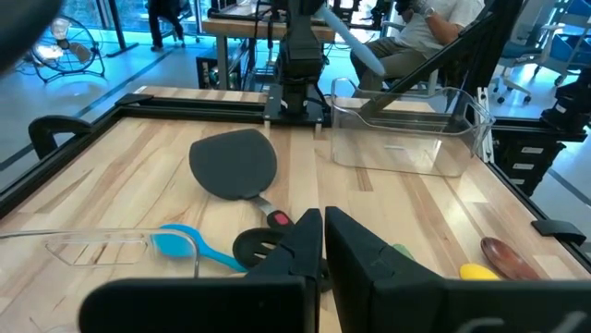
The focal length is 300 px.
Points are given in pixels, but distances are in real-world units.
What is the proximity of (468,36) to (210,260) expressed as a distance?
574 mm

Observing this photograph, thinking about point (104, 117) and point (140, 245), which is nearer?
point (140, 245)

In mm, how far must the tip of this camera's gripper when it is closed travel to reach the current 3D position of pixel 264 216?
302

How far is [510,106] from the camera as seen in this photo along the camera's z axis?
119.20 inches

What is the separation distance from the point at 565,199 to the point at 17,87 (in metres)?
4.627

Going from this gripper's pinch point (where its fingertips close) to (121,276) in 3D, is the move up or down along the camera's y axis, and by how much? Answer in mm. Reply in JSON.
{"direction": "down", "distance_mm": 94}

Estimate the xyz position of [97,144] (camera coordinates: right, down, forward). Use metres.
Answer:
(-0.358, -0.044, 0.531)

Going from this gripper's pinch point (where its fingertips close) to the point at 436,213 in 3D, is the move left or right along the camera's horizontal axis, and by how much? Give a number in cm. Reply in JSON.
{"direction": "right", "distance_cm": 19.1}

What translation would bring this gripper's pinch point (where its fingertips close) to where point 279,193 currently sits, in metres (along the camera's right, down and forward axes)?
(-0.037, 0.017, 0.338)

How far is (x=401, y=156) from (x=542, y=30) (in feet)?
12.986

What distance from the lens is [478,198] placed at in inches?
18.29

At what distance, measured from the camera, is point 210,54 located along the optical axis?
245.0 centimetres

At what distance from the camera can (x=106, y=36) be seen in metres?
3.886

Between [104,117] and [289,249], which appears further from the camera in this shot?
[104,117]

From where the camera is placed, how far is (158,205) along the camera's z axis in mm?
409

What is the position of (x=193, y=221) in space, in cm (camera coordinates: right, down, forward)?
(-13.6, 6.8, 38.9)

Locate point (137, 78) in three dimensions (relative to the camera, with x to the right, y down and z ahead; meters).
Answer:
(-1.728, -0.981, 3.199)

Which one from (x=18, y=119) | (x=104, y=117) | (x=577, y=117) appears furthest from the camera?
(x=18, y=119)

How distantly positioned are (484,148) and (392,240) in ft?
1.069

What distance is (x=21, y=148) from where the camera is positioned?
2017 millimetres

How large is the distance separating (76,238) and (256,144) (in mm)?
261

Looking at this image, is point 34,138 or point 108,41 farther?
point 108,41

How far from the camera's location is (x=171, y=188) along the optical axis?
0.443 metres

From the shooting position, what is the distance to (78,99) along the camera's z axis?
2718 millimetres

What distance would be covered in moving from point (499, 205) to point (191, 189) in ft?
1.527

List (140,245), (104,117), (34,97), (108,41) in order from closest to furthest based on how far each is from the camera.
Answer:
(140,245)
(104,117)
(34,97)
(108,41)

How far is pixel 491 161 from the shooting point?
1.828 feet
